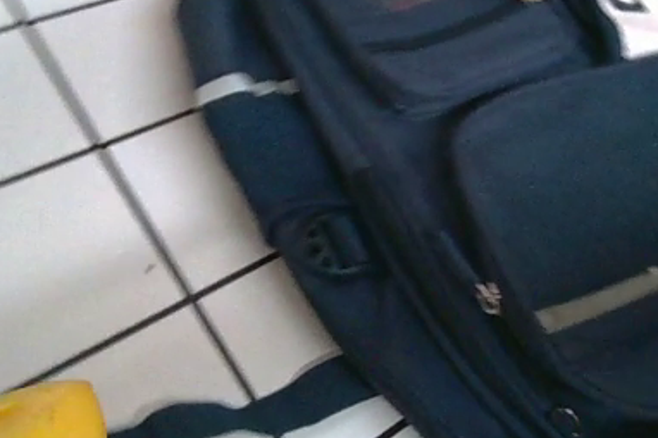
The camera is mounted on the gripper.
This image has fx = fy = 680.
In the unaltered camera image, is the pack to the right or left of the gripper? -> right
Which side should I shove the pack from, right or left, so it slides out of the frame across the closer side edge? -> left
